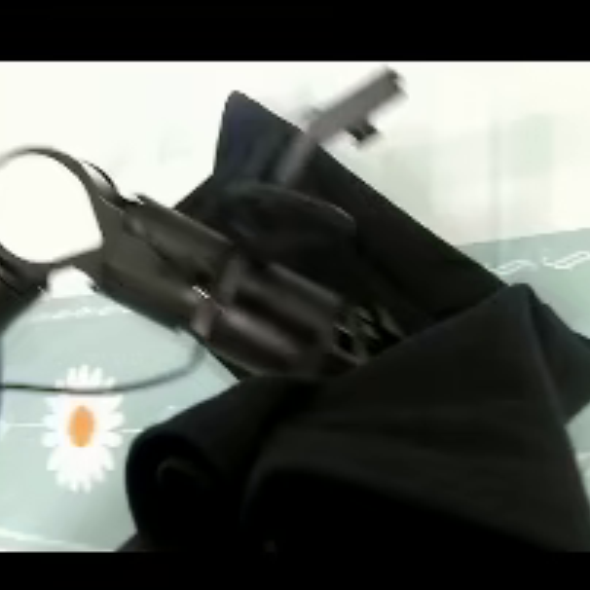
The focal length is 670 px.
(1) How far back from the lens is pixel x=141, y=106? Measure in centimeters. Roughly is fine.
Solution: 67 cm
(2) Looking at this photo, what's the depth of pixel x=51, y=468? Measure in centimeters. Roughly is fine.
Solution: 65 cm
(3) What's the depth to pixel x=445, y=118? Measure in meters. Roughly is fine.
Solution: 0.49 m
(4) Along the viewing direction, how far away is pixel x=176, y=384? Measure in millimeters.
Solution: 581 mm
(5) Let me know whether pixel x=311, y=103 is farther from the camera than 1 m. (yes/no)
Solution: No
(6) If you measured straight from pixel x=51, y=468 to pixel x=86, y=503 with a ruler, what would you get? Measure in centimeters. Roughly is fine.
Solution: 7 cm
